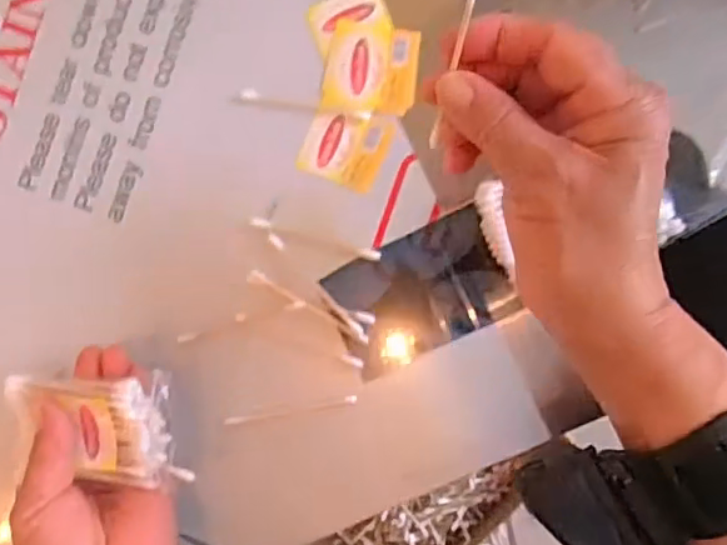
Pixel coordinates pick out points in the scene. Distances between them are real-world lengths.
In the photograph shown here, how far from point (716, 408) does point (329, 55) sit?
0.249 meters

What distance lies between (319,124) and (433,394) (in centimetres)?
15.5

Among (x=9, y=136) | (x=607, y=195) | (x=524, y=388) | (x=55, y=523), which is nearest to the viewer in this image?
(x=607, y=195)

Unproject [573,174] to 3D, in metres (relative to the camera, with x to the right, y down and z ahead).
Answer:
(0.071, -0.033, 0.238)

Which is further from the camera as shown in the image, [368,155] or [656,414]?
[368,155]

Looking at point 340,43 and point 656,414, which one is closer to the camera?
point 656,414

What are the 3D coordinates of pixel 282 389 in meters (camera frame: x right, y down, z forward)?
(-0.043, 0.062, 0.370)

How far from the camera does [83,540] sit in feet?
1.052

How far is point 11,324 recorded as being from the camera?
0.383 meters

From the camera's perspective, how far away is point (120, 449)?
34.6cm

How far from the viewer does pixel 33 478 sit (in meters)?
0.332

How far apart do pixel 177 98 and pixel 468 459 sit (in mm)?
251

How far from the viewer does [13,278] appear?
0.385 meters

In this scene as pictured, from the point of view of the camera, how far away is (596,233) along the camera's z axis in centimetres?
23.6

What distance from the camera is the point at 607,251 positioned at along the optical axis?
237 mm

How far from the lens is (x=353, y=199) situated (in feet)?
1.216

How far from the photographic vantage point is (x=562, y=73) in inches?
9.75

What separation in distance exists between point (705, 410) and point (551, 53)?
134 millimetres

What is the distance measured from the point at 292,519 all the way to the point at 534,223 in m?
0.215

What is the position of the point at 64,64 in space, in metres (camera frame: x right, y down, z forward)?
(-0.170, -0.119, 0.394)

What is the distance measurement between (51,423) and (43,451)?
0.045 ft

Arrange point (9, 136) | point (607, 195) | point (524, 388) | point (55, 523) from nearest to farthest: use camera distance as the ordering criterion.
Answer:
point (607, 195)
point (55, 523)
point (524, 388)
point (9, 136)
